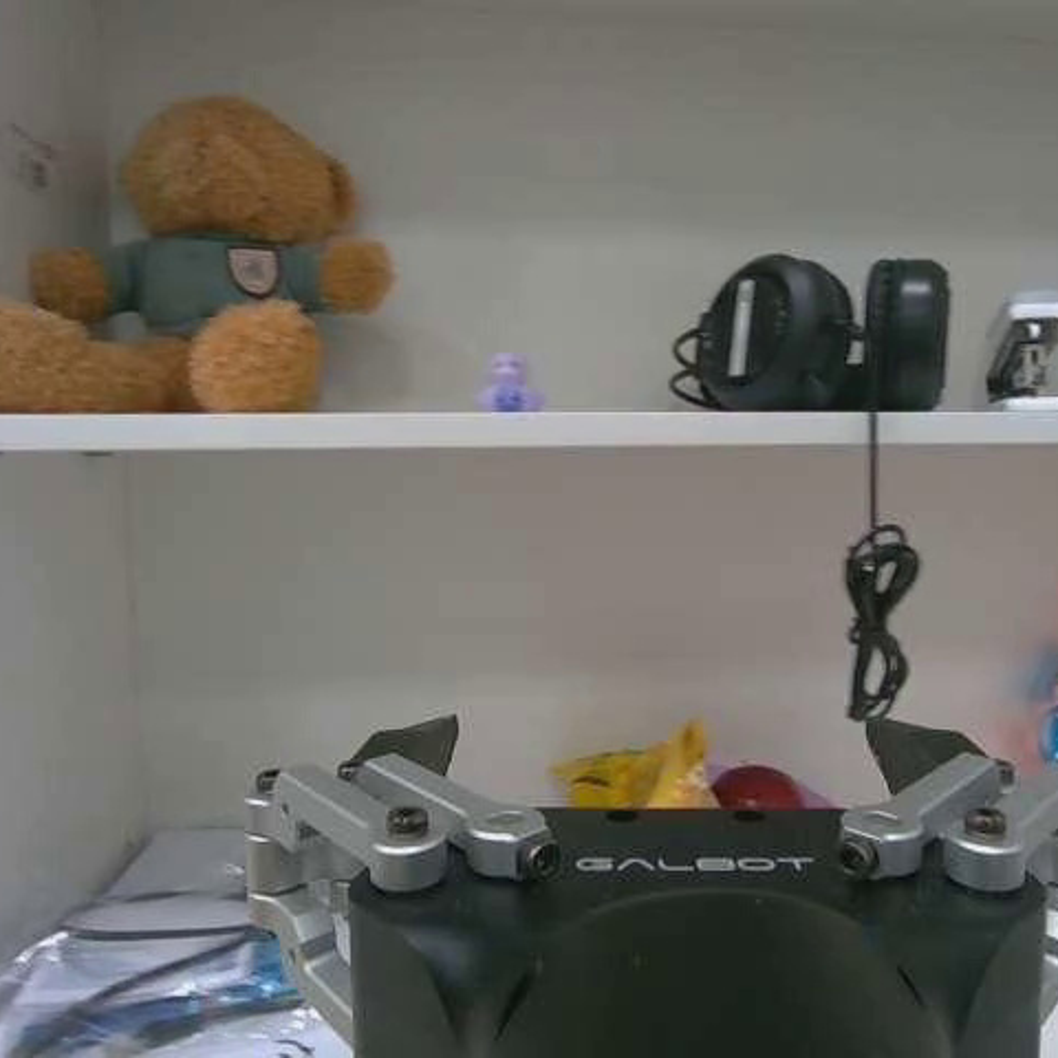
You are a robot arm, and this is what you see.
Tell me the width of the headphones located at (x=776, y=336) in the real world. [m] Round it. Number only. 0.08
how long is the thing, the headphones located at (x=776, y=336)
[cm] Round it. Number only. 16
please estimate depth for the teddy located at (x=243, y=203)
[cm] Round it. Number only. 57
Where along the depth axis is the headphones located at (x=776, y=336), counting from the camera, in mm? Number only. 501
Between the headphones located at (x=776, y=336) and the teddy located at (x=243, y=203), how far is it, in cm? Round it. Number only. 36
